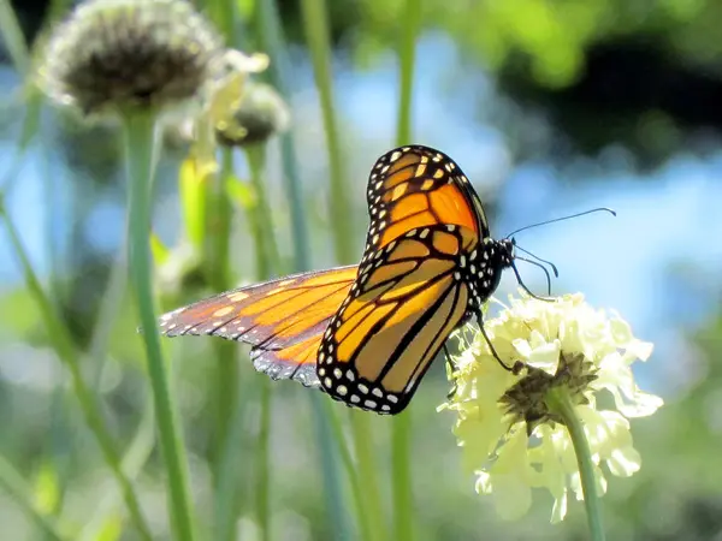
- Work out how far the point at x=477, y=429 is from the camera's viewpoint.
[1] 13.2 cm
[2] 22.1 cm
- 2
- Is the flower head at x=527, y=408 more in the foreground than the monarch butterfly?
[1] Yes
[2] No
- 1
- what's the gap in depth from the point at x=513, y=452 to the point at x=327, y=321
[1] 5.0 cm
[2] 10.6 cm
[3] 2.4 cm
- 1
- Let me know the depth of the spiky seed pod at x=254, y=117.
[1] 116.9 cm
[2] 33.0 cm
[3] 76.7 cm
[4] 50.3 cm
- 2
- Please report the distance between the lens and the point at x=129, y=36.
[1] 26.9 cm
[2] 51.2 cm
- 1
- How far off is the spiky seed pod at x=254, y=117 from the monarch butterfly at x=374, y=295?
[1] 4.1 cm
[2] 7.9 cm
- 2
- Give me the direct distance from the point at x=513, y=452 to the flower head at x=527, y=408.
- 0.8 cm
